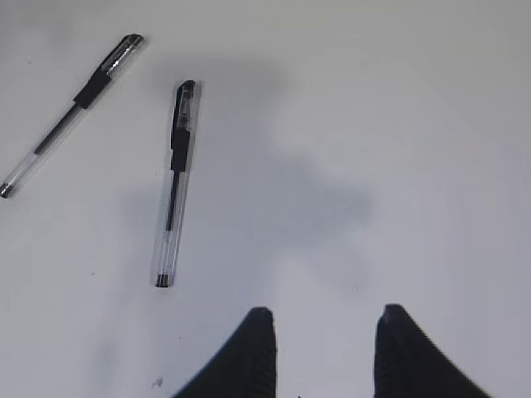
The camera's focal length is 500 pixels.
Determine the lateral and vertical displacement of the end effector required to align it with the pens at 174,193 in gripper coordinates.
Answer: Go 0.101 m to the left and 0.060 m down.
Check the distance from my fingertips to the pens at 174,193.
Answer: Looks like 0.262 m.
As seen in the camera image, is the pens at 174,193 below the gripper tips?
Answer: No.
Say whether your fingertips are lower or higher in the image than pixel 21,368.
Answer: The fingertips are higher in the image.
